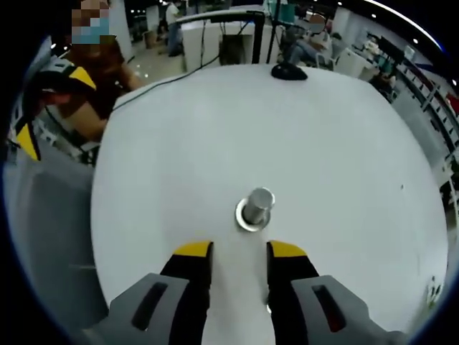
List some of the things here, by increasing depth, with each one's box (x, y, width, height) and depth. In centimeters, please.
- metal cylinder: [242, 188, 33, 37], 10.5 cm
- silver metal ring: [235, 198, 35, 34], 14.9 cm
- black computer mouse: [271, 62, 37, 18], 30.5 cm

